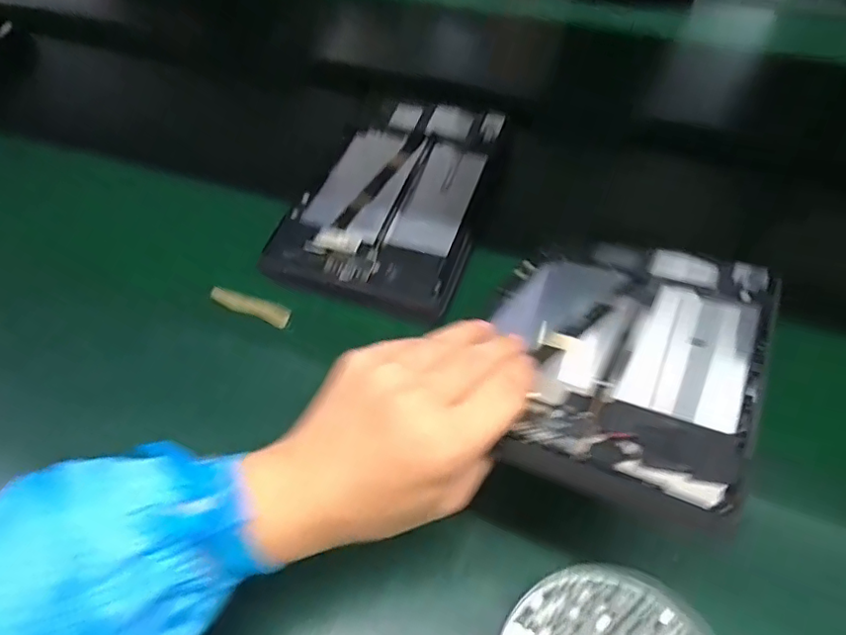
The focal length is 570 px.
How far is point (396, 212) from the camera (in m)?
0.491
